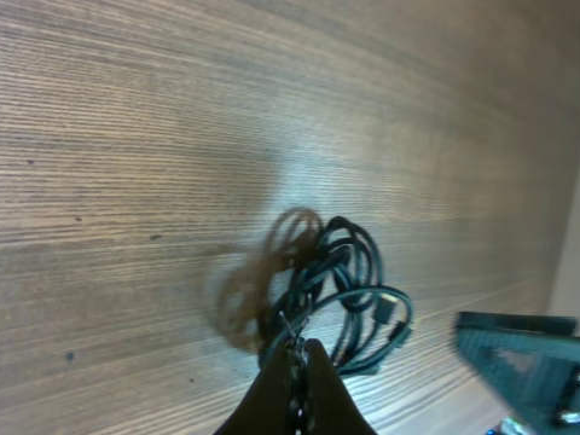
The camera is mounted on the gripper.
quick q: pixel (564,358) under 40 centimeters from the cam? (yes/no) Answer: yes
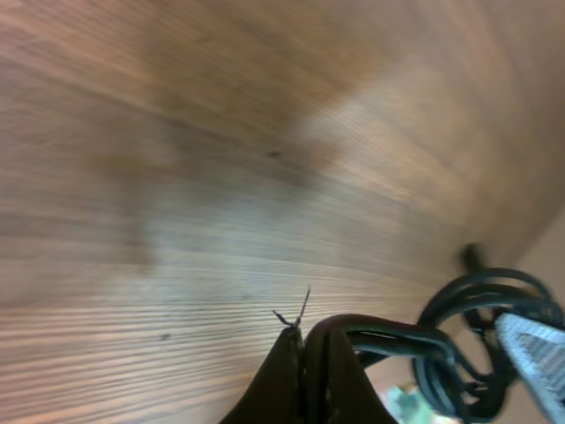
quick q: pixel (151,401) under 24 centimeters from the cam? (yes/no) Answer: no
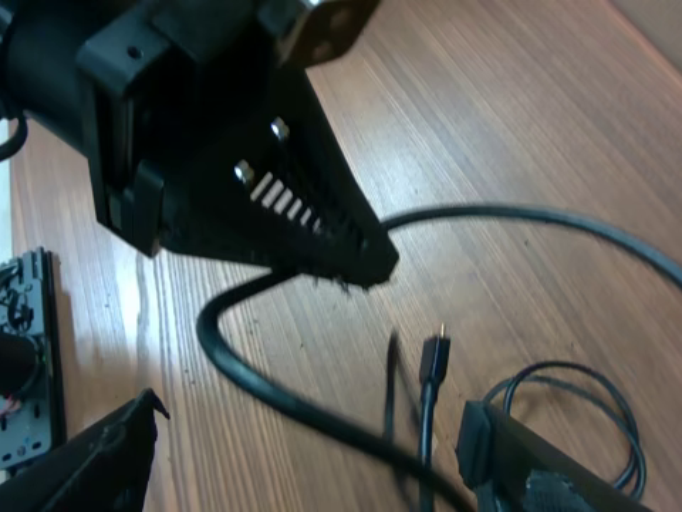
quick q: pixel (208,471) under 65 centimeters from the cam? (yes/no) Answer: yes
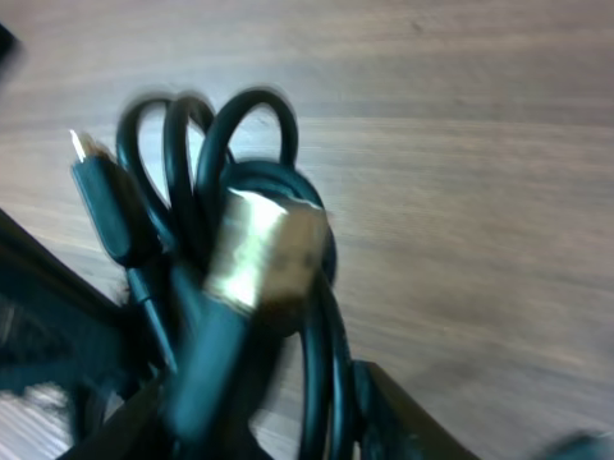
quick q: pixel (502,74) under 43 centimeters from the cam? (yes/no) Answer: yes
